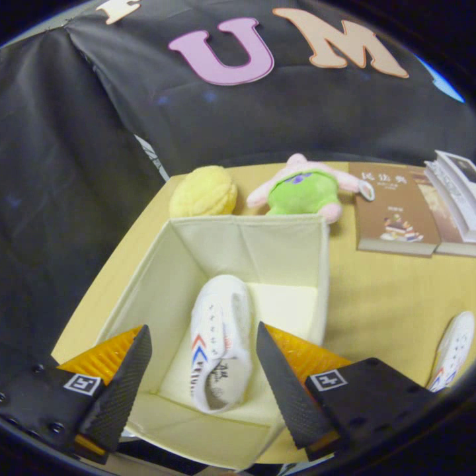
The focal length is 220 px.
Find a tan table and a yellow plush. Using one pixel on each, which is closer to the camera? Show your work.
Tan table: at (387, 297), depth ≈ 23.4 cm
Yellow plush: at (203, 192), depth ≈ 44.6 cm
Comparison: 23.4 < 44.6
Answer: tan table
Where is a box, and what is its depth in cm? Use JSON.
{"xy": [158, 281], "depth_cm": 24.7}
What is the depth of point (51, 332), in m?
0.536
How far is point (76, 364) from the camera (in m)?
0.079
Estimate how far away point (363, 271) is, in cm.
28.1
